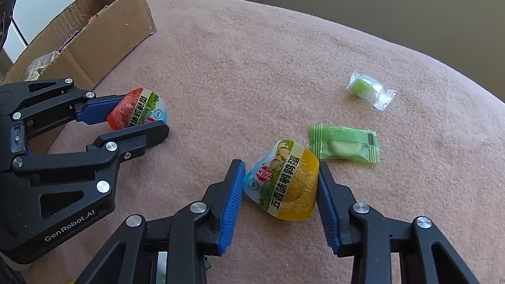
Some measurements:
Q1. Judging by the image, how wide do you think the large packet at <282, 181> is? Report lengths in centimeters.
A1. 3.6 cm

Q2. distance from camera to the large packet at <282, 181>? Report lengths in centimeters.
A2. 10.1 cm

